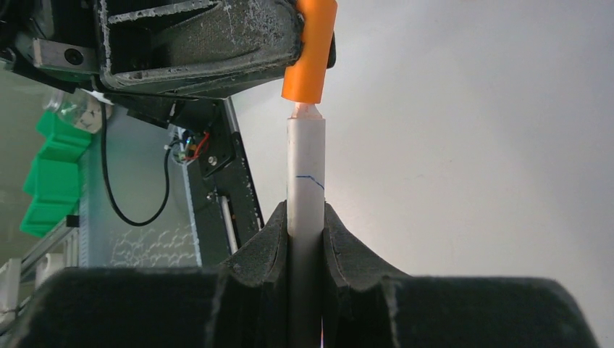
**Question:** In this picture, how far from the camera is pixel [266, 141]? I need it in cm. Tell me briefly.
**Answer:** 43.2 centimetres or so.

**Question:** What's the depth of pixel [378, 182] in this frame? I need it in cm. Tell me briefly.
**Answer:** 32.8 centimetres, roughly.

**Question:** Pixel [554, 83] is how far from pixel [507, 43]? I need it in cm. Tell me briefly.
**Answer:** Best guess: 5.8 centimetres.

